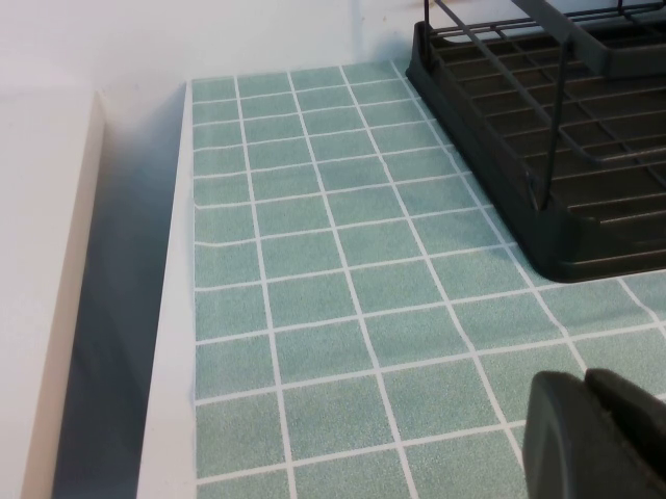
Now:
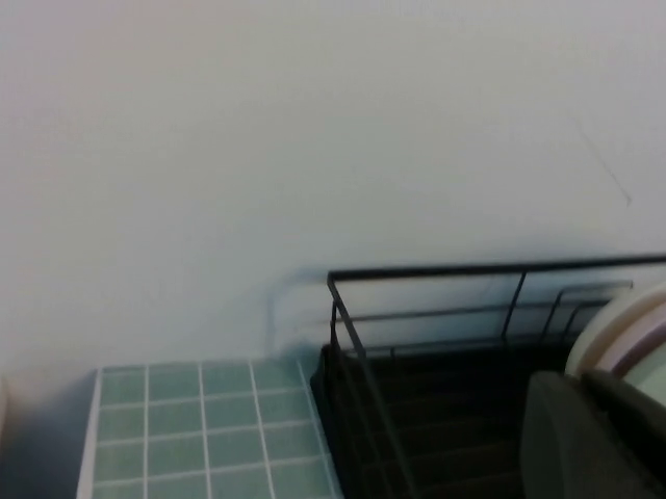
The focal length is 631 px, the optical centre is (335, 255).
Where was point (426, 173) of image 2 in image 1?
out of view
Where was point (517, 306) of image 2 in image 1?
out of view
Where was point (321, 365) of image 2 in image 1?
[416, 49]
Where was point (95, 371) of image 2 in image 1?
[184, 84]
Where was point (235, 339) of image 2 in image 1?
[321, 35]
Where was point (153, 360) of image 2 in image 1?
[240, 68]
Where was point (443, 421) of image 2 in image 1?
[559, 79]
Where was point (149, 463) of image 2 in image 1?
[246, 134]
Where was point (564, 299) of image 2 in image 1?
out of view
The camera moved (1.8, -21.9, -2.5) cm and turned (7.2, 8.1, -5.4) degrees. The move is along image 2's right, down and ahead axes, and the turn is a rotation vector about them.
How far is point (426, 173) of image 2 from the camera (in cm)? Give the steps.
In image 1: out of view, so can't triangulate
Depth by eye ~ 56.1 cm
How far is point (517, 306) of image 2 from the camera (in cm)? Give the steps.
In image 1: out of view, so can't triangulate
Depth by eye ~ 67.6 cm
